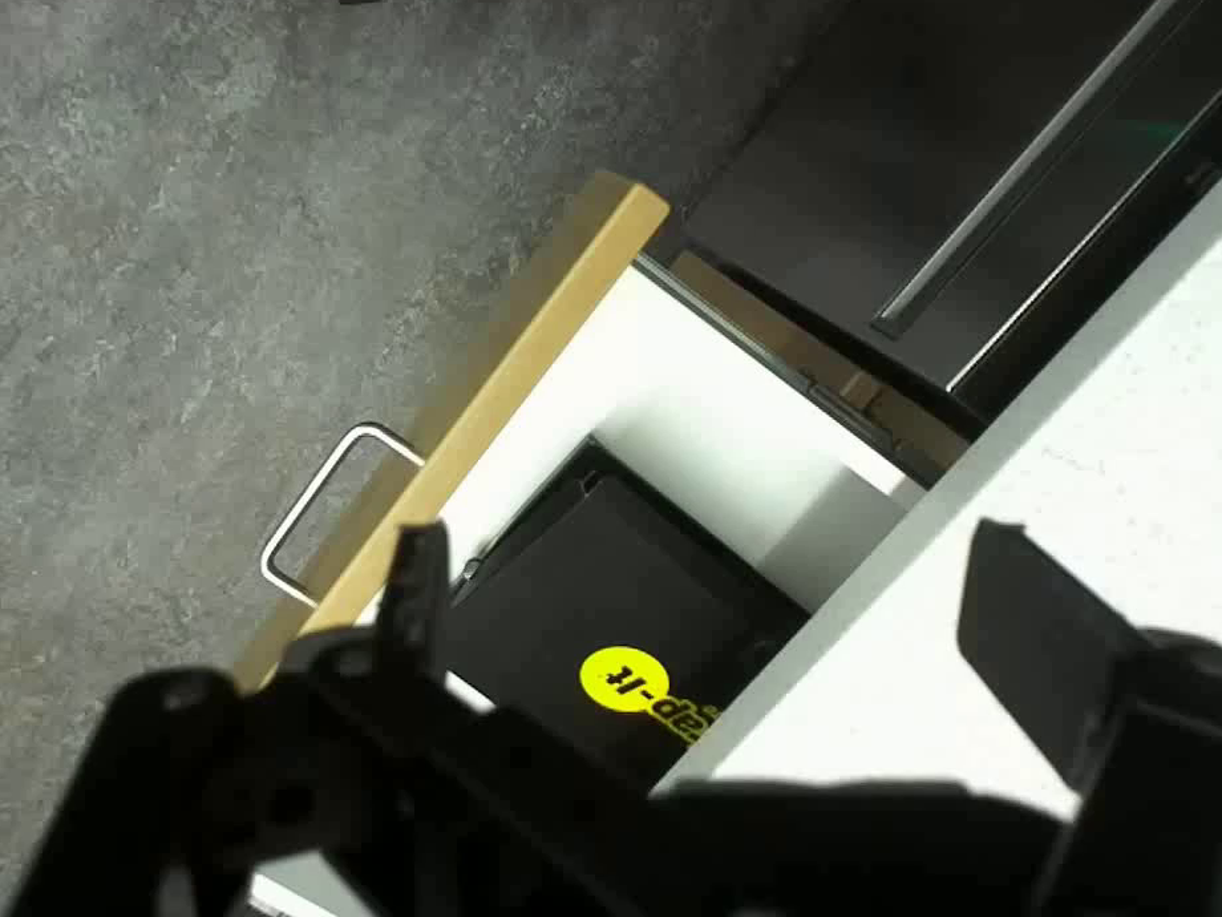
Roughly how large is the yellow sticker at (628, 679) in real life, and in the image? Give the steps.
Real span ≈ 4.9 cm
Endpoints: (579, 679), (668, 679)
Span in pixels = 668 − 579 = 89 px
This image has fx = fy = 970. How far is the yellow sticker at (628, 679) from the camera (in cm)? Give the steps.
Depth = focal length × real span ÷ span in pixels = 970 × 4.9 ÷ 89 = 53.4 cm
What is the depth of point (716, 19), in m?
1.142
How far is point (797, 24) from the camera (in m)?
1.145
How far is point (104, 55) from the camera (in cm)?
114.0
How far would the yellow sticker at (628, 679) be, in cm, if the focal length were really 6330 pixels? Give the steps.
Depth = focal length × real span ÷ span in pixels = 6330 × 4.9 ÷ 89 = 348.5 cm
